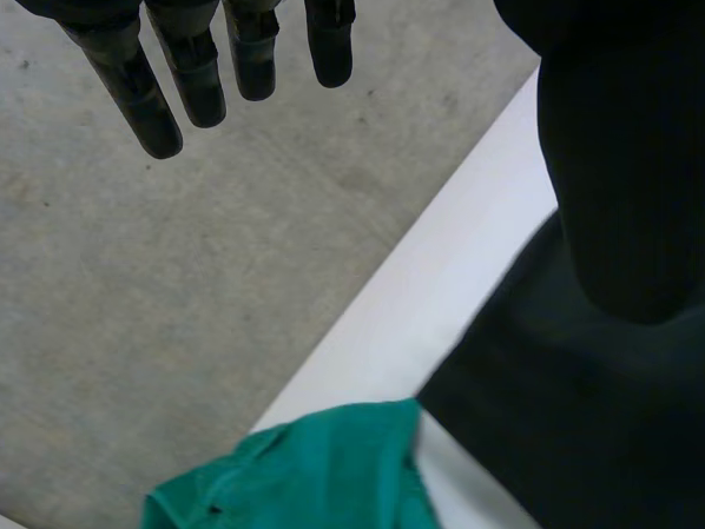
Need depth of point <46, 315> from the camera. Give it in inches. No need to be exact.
22 inches
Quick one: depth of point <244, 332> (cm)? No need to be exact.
62 centimetres
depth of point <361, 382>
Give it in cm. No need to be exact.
46 centimetres
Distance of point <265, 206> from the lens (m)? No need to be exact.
0.61 metres
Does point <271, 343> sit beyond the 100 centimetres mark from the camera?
no
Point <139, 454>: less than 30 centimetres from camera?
no
